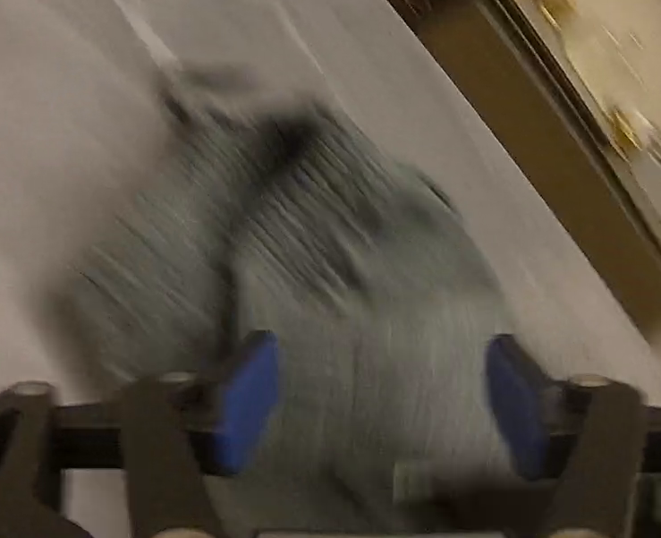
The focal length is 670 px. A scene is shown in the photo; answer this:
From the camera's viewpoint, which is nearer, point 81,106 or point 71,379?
point 71,379

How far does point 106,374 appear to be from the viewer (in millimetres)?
182

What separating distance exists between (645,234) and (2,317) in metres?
1.763

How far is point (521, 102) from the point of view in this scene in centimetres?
149.1

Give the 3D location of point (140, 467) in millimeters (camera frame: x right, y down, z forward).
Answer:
(-24, 25, 80)

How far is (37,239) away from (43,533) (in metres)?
0.144

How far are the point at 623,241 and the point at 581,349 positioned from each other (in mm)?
1255

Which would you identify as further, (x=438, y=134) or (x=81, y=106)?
(x=438, y=134)

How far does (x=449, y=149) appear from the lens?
0.514 meters

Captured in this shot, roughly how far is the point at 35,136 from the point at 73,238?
38mm

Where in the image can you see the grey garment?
(290, 234)

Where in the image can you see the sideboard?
(495, 10)

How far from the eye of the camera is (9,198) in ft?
0.619

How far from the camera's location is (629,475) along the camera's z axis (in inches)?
2.88

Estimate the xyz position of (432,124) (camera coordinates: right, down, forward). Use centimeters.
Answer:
(7.9, -11.1, 50.9)

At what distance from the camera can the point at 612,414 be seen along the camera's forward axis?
8.9cm

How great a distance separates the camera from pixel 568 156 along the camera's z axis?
155.4 cm

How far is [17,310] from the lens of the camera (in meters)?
0.176

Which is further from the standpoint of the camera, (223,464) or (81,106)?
(81,106)
